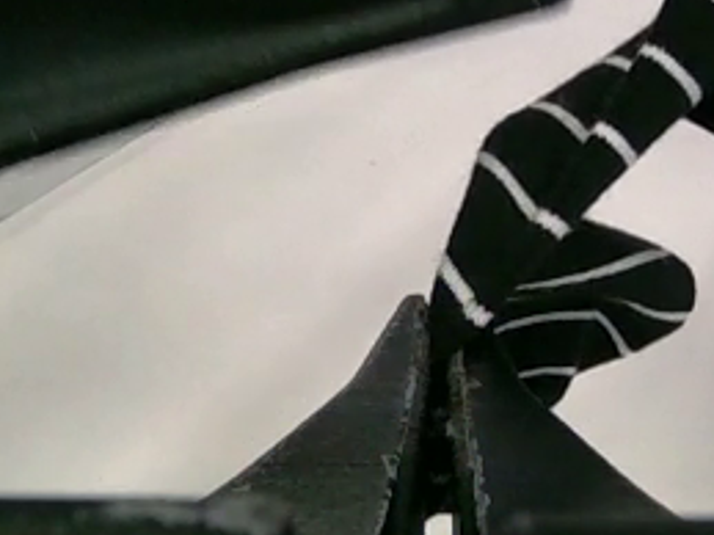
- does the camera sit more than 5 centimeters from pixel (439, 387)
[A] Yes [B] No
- [A] Yes
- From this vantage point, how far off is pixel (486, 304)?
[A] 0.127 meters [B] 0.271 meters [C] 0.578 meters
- [A] 0.127 meters
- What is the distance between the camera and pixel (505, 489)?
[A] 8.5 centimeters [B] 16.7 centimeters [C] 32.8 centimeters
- [A] 8.5 centimeters
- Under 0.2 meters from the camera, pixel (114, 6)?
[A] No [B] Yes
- [B] Yes
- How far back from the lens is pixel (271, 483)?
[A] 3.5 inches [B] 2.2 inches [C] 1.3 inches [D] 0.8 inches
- [A] 3.5 inches
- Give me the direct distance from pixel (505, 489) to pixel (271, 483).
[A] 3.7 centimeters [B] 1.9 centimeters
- [B] 1.9 centimeters
